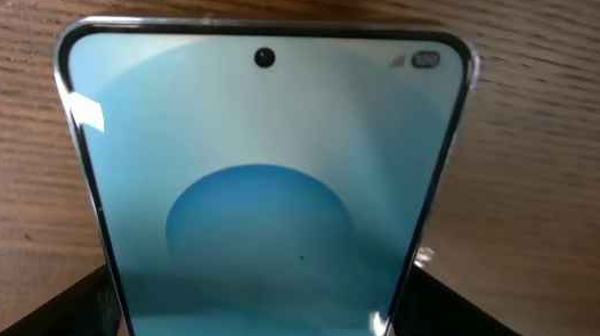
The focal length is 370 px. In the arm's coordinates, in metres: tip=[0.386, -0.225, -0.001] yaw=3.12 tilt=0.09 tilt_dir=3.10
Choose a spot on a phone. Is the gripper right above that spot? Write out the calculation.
Phone: at (264, 129)
Spot straight below the gripper: (254, 283)
Gap right in the picture ≈ 0.000 m
Gap up in the picture ≈ 0.047 m
Picture right, in the arm's axes = (cos(yaw), sin(yaw)) = (cos(3.12), sin(3.12)) = (-1.000, 0.022)
Picture up, in the arm's axes = (-sin(yaw), cos(yaw)) = (-0.022, -1.000)
Move = gap right · picture right + gap up · picture up = 0.000 · (-1.000, 0.022) + 0.047 · (-0.022, -1.000) = (-0.001, -0.047) m
Goal = tip + move = (0.386, -0.225) + (-0.001, -0.047) = (0.385, -0.272) m
Distance to move = √((-0.001)² + (-0.047)²) = 0.047 m
Lined up (within 0.02 m)? 0.047 ≥ 0.02, so no
